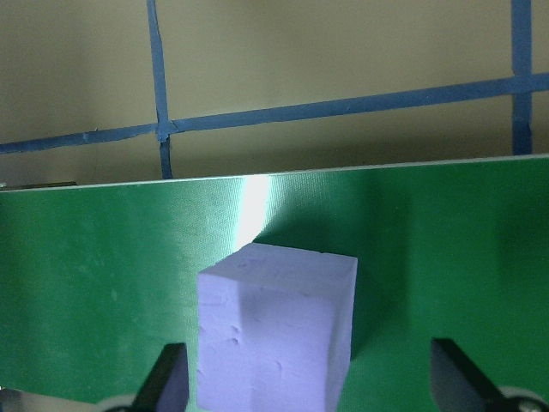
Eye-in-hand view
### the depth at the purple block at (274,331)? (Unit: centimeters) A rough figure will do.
approx. 16 centimeters

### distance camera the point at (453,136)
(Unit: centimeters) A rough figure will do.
approx. 24 centimeters

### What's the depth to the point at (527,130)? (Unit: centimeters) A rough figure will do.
approx. 23 centimeters

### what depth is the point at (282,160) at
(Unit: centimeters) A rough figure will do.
approx. 28 centimeters

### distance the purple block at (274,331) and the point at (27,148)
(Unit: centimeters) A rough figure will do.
approx. 32 centimeters

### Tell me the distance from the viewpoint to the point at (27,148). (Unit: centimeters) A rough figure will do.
approx. 36 centimeters

